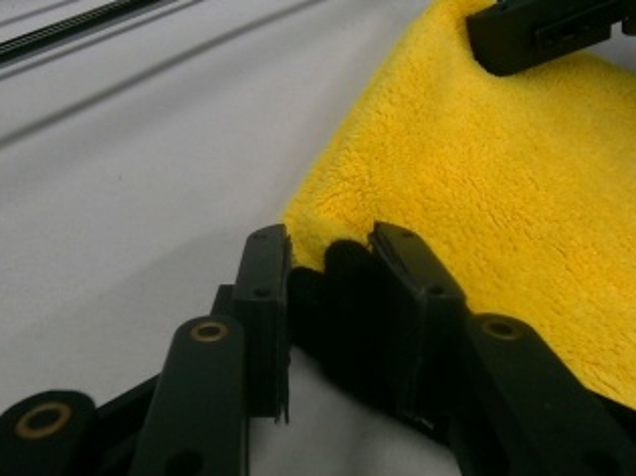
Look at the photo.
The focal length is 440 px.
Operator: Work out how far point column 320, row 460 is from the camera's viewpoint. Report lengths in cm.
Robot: 9.9 centimeters.
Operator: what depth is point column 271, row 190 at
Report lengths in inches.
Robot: 5.0 inches.
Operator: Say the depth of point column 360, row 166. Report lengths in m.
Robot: 0.106 meters.
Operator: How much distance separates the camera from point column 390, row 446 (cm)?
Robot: 10.5 centimeters.
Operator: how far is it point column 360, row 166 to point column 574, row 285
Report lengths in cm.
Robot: 5.8 centimeters.
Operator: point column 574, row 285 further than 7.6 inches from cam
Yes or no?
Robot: No.
